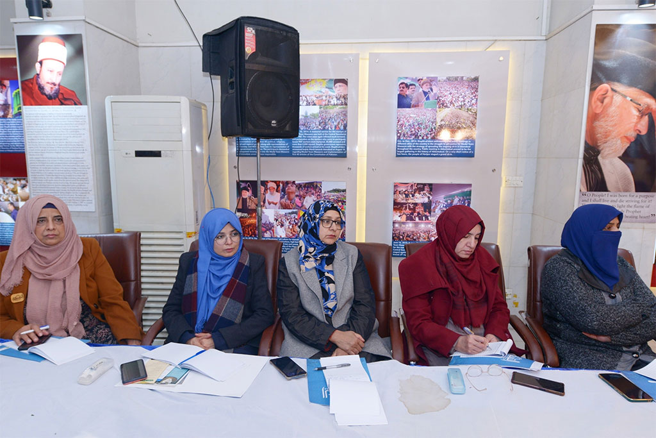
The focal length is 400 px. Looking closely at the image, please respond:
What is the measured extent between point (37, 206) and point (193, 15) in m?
2.07

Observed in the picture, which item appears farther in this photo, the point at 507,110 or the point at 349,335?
the point at 507,110

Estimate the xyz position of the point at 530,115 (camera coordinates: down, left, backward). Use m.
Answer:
(-0.82, -1.60, -3.17)

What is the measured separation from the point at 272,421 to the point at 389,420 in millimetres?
331

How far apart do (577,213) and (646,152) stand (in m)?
1.03

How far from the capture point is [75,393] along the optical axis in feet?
4.11

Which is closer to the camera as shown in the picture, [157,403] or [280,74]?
[157,403]

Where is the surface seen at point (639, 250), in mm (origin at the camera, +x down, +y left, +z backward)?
(214, -2129, -2734)

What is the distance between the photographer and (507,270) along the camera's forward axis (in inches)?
132

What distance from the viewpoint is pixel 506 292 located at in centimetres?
336

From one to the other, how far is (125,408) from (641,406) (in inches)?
60.1

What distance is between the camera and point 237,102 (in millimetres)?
2441

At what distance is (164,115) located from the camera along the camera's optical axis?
279 cm

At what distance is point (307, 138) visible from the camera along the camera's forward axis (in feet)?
10.6

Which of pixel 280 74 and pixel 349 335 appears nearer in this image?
pixel 349 335

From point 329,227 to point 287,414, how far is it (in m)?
1.08

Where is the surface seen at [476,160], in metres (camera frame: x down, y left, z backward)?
(-0.47, -1.18, -3.18)

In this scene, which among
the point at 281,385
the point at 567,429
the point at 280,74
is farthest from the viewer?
the point at 280,74

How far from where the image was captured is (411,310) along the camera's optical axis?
1987 millimetres

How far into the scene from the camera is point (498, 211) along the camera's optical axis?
3256mm

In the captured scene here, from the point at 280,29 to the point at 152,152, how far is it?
1.23m

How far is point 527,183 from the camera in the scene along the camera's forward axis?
3.25 meters

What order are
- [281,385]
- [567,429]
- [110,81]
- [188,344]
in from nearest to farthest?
1. [567,429]
2. [281,385]
3. [188,344]
4. [110,81]
